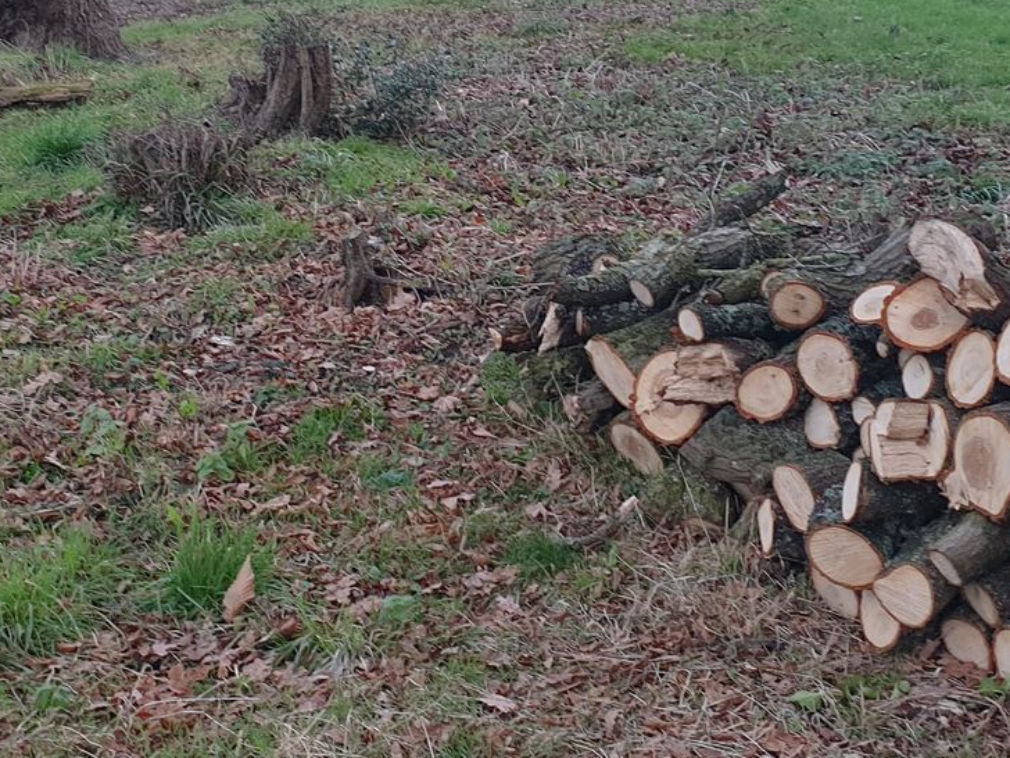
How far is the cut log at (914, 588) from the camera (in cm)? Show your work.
Edges: (890, 564), (937, 616)
Physical size: about 22.4 cm
Size in pixels = sqrt((937 - 890)^2 + (616 - 564)^2) = 70 px
Focal length: about 1320 px
Distance = focal length * physical size / size in pixels = 1320 * 22.4 / 70 = 422.4 cm
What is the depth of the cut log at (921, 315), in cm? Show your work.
Edges: (897, 288), (949, 345)
Physical size: about 25.7 cm
Size in pixels = sqrt((949 - 897)^2 + (345 - 288)^2) = 77 px
Distance = focal length * physical size / size in pixels = 1320 * 25.7 / 77 = 440.6 cm
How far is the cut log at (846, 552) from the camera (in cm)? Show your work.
Edges: (805, 554), (887, 554)
Physical size: about 27.4 cm
Size in pixels = 887 - 805 = 82 px
Distance = focal length * physical size / size in pixels = 1320 * 27.4 / 82 = 441.1 cm
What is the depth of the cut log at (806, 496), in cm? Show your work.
Edges: (804, 452), (804, 532)
Physical size: about 28.0 cm
Size in pixels = 532 - 452 = 80 px
Distance = focal length * physical size / size in pixels = 1320 * 28.0 / 80 = 462.0 cm
